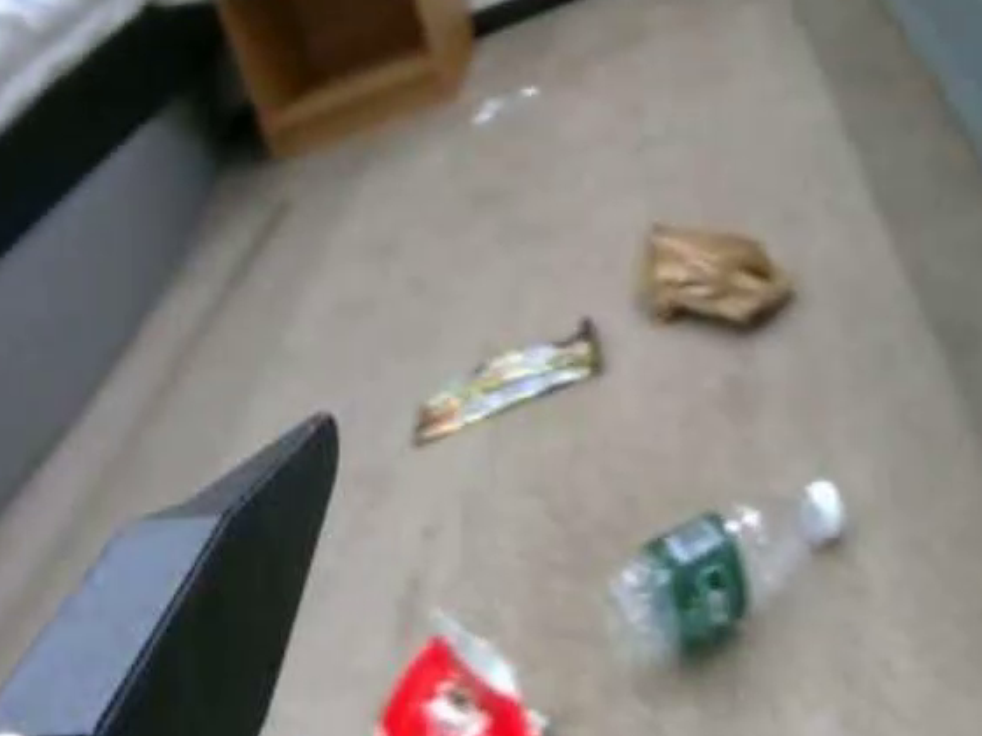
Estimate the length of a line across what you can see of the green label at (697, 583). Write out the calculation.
True span ≈ 5.4 cm
Edges: (667, 595), (743, 568)
Apparent span = sqrt((743 - 667)^2 + (595 - 568)^2) = 81 px
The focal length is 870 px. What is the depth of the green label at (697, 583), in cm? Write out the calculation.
Depth = focal length * true span / apparent span = 870 * 5.4 / 81 = 58.0 cm
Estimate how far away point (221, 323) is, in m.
1.288
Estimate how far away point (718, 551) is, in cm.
57.6
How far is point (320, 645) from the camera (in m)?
0.727
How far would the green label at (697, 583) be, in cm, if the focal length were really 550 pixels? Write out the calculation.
Depth = focal length * true span / apparent span = 550 * 5.4 / 81 = 36.7 cm
